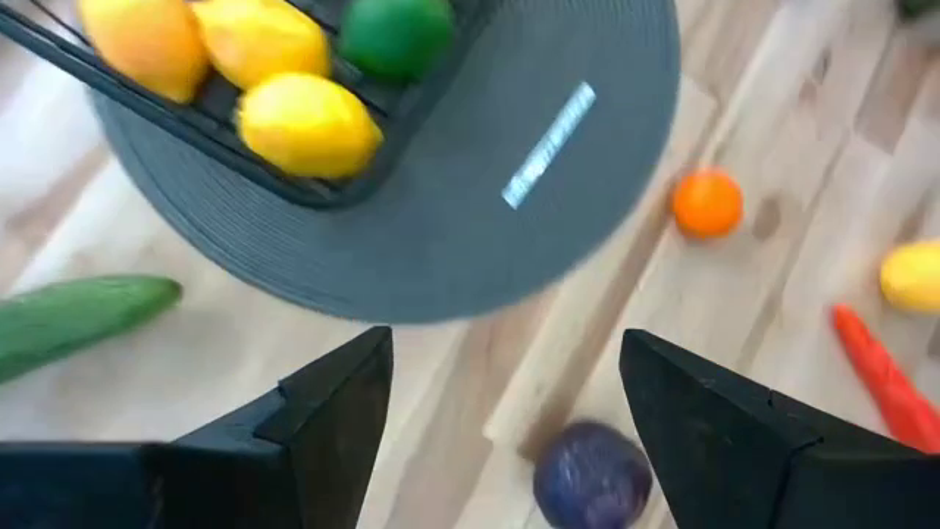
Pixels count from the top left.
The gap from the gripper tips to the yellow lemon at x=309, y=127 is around 17.9 cm.
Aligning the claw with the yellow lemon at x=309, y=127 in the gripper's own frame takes 9.2 cm to the left and 4.1 cm up.
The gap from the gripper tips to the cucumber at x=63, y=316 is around 23.6 cm.
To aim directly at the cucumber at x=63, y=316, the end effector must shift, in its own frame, down.
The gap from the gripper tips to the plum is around 17.4 cm.
